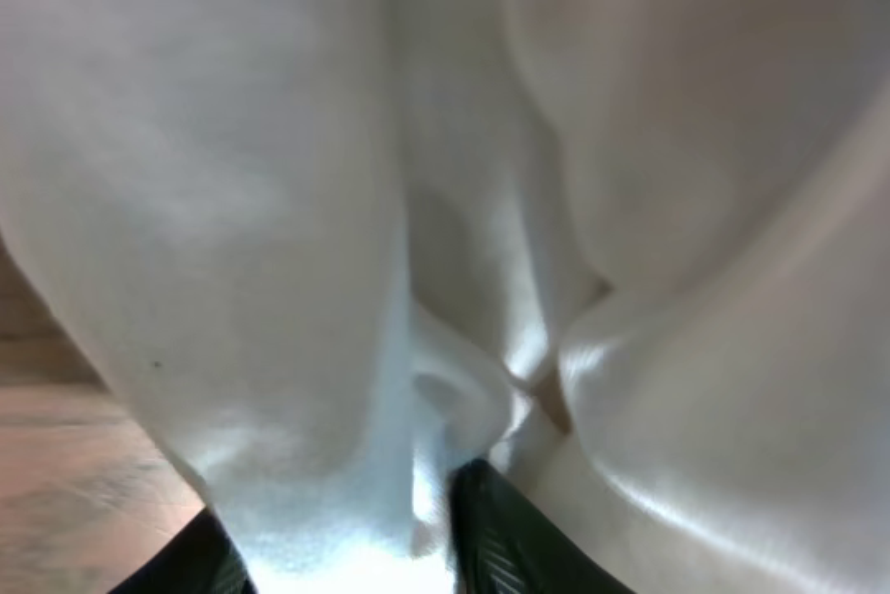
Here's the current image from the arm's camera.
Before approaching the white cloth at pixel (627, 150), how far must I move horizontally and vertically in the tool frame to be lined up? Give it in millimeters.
To center the white cloth at pixel (627, 150) on the tool axis, the gripper moves 39 millimeters to the right and 57 millimeters up.

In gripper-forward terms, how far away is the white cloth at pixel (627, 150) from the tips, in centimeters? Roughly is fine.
Still 1 centimeter.

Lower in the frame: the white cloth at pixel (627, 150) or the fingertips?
In the frame, the fingertips appear lower than the white cloth at pixel (627, 150).

